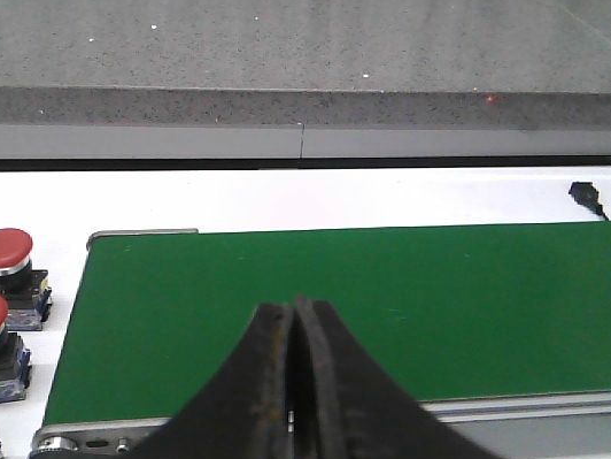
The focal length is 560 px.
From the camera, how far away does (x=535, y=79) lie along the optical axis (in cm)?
59.2

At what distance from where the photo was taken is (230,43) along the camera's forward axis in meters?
0.62

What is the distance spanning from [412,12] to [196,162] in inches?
14.19

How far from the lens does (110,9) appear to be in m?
0.68

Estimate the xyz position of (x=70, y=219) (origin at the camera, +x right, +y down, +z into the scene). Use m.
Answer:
(-0.220, -0.010, 0.525)

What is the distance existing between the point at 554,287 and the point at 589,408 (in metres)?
0.09

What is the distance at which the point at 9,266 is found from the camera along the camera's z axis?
380mm

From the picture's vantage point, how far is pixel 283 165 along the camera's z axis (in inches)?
24.26

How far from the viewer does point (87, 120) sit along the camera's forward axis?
0.55 metres

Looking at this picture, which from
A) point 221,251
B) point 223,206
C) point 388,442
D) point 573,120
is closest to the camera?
point 388,442

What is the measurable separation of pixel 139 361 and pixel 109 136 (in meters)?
0.31

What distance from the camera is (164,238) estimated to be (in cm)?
41.0

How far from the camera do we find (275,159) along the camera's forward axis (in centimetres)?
61.2

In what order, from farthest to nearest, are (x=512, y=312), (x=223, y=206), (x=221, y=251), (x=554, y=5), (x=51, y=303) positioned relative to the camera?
1. (x=554, y=5)
2. (x=223, y=206)
3. (x=51, y=303)
4. (x=221, y=251)
5. (x=512, y=312)

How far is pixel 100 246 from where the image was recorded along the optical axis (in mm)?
399

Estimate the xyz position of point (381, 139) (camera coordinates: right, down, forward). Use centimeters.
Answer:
(8.2, -9.6, 60.5)

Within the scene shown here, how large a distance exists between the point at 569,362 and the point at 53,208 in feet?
1.48

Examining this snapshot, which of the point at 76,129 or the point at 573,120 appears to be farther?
the point at 573,120

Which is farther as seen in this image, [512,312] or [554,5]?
[554,5]

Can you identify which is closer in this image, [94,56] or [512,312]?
[512,312]

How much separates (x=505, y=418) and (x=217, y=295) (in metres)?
0.19

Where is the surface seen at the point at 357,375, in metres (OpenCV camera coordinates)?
(0.008, 0.022, 0.086)

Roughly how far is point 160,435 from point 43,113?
0.55m
